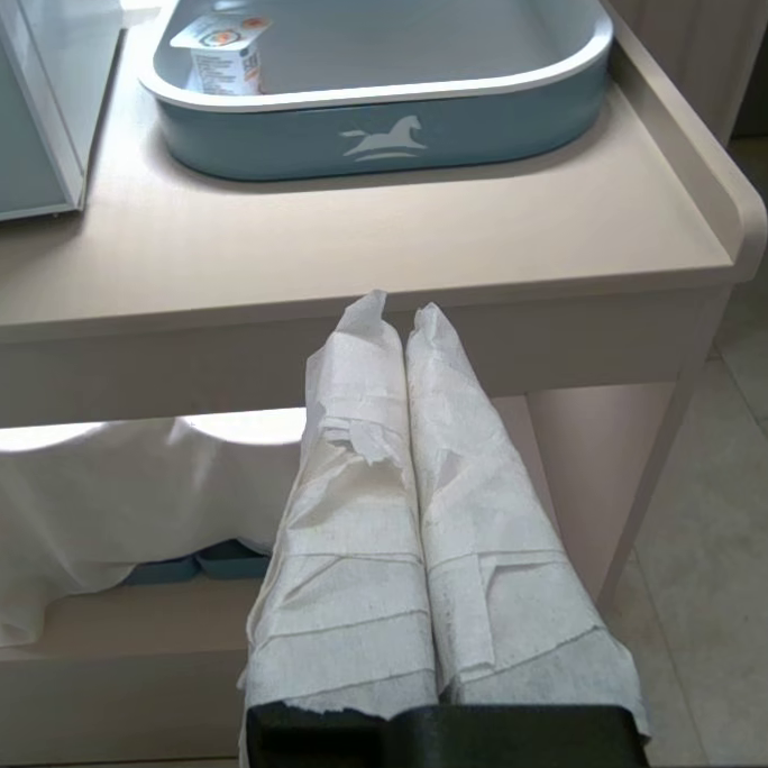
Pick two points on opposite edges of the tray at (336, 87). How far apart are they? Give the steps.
True size ≈ 31.7 cm
Endpoints: (145, 87), (604, 87)
Size in pixels = 604 - 145 = 459 px
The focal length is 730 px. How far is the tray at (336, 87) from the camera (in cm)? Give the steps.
Depth = focal length * true size / size in pixels = 730 * 31.7 / 459 = 50.4 cm
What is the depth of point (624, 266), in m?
0.414
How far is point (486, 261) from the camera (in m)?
0.430
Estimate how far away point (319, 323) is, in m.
0.434
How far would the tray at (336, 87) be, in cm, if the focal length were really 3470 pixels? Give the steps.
Depth = focal length * true size / size in pixels = 3470 * 31.7 / 459 = 239.6 cm
